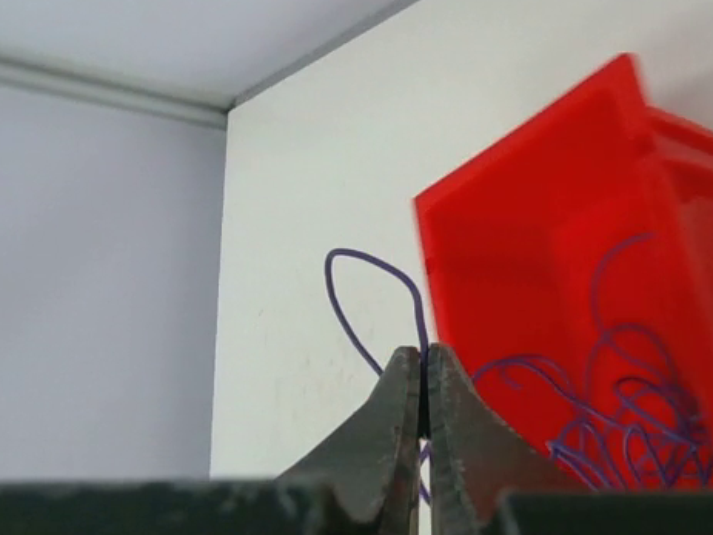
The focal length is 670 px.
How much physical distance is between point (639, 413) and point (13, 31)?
1.890 feet

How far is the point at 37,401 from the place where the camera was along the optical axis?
65.6 cm

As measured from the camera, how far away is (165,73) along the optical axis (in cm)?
65.7

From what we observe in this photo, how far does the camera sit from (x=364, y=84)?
0.496 metres

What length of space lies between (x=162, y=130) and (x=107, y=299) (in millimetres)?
185

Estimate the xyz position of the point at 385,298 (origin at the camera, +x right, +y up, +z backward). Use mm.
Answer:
(21, -21, -449)

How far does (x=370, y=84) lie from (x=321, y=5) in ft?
0.243

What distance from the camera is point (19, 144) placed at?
656 millimetres

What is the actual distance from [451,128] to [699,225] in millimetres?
209

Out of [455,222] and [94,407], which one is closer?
[455,222]

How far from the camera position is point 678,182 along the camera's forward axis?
209 millimetres

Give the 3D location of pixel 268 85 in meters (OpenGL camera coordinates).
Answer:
(-0.080, 0.171, -0.640)

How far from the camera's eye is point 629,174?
0.278 meters

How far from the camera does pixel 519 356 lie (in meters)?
0.288

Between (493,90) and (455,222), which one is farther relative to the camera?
(493,90)

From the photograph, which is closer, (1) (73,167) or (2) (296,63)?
(2) (296,63)

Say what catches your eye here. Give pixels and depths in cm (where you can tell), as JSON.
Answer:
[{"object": "tilted red bin", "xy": [641, 259], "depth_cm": 28.3}, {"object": "purple cable", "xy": [419, 307]}]

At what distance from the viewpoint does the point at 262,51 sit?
59.6cm
